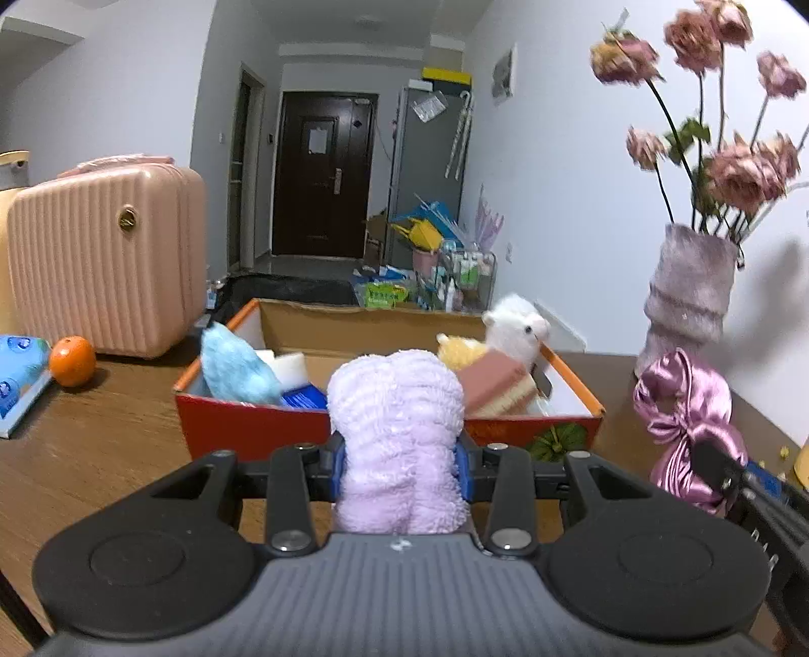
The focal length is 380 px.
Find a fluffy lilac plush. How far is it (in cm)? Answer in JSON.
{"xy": [397, 435], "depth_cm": 12.0}
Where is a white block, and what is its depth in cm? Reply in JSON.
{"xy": [291, 367], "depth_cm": 32.5}
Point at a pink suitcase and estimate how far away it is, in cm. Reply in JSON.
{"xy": [106, 263], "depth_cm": 32.6}
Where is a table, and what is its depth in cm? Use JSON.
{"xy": [101, 455], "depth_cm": 23.7}
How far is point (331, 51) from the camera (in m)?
3.371
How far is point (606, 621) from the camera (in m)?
0.035
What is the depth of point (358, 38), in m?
3.175
